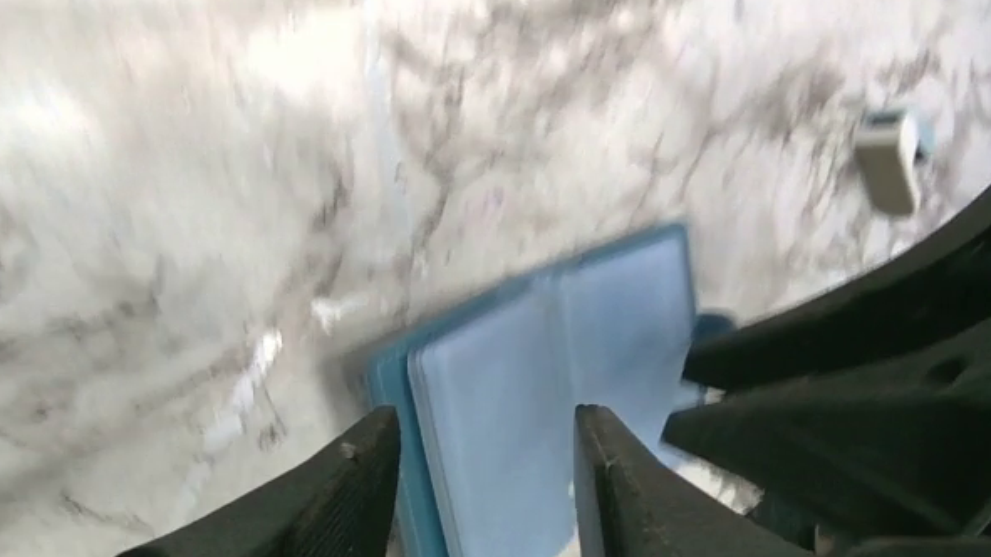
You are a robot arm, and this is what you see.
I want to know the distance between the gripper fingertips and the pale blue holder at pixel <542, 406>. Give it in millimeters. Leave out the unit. 102
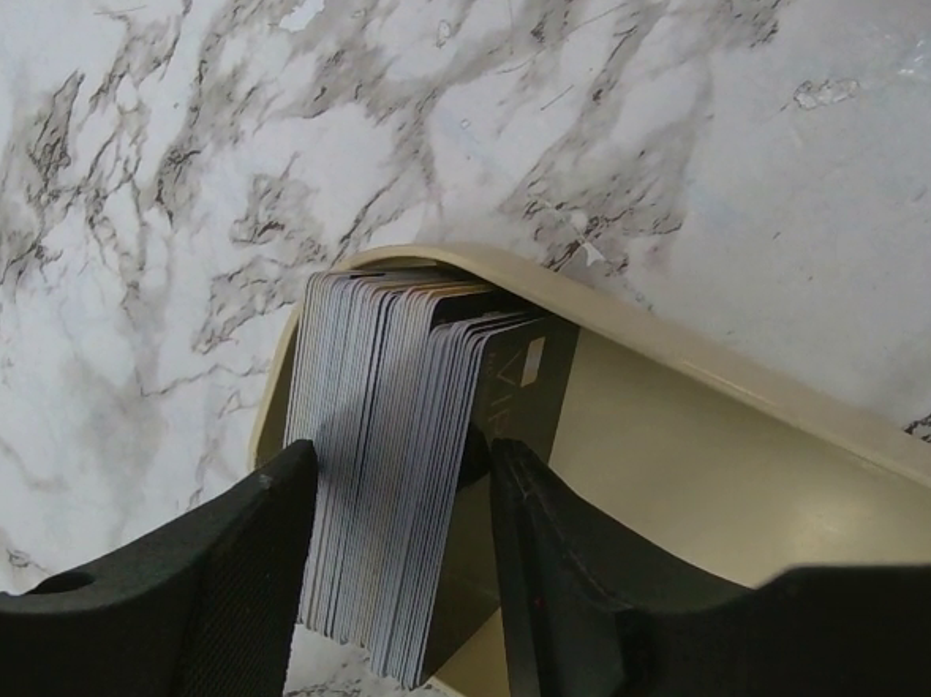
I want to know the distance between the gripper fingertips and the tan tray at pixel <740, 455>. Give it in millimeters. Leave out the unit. 86
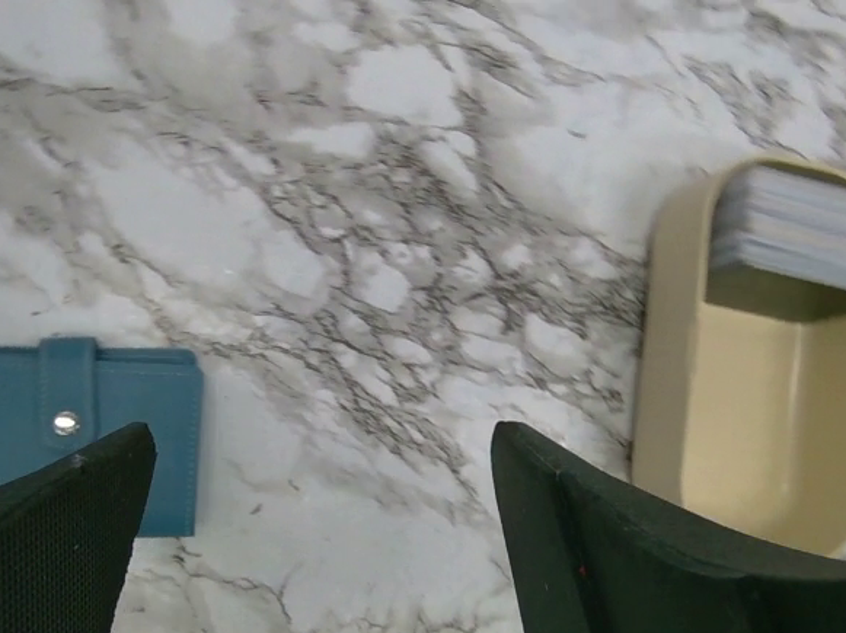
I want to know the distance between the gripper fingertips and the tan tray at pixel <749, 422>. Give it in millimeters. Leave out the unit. 279
